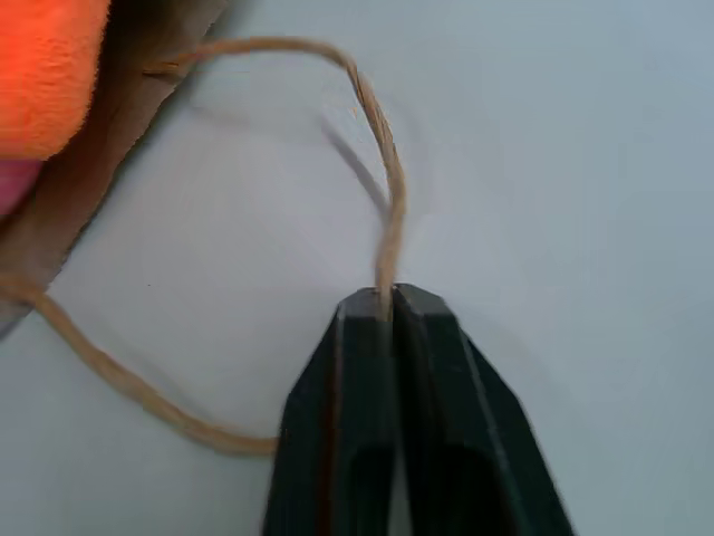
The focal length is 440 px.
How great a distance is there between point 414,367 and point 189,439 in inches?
1.96

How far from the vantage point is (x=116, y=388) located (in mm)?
93

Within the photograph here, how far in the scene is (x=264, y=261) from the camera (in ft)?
0.351

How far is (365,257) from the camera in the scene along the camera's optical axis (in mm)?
105

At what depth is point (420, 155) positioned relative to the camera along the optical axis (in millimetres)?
117

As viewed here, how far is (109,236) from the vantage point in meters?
0.111

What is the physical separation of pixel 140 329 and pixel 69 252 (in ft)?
0.099

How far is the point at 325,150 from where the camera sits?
0.118 meters

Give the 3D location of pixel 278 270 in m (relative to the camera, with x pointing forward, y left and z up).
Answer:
(0.106, 0.017, -0.001)

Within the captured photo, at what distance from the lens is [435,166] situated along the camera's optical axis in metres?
0.116

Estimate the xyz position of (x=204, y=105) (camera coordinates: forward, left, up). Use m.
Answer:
(0.125, 0.041, 0.046)

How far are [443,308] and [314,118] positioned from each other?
69 millimetres

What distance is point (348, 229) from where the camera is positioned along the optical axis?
0.357 feet

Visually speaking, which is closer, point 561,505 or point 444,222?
point 561,505

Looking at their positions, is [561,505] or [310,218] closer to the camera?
[561,505]

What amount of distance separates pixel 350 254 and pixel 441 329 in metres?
0.039

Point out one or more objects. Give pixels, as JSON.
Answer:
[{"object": "pink toy", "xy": [15, 185]}]

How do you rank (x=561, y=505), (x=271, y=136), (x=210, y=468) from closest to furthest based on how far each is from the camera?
(x=561, y=505), (x=210, y=468), (x=271, y=136)
